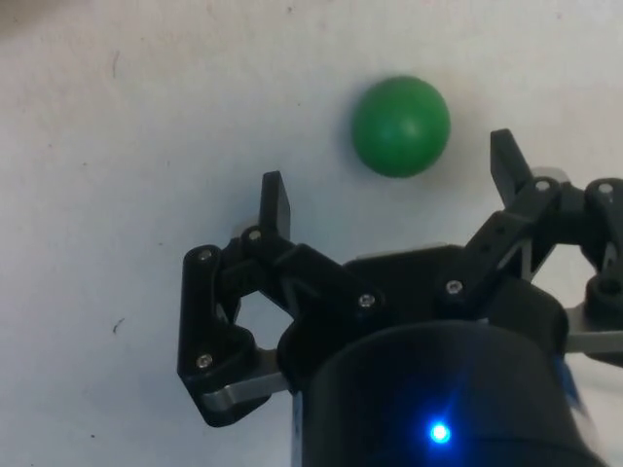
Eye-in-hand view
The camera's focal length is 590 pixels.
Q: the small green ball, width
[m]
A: ~0.042 metres
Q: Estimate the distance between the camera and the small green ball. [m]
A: ~0.246 metres
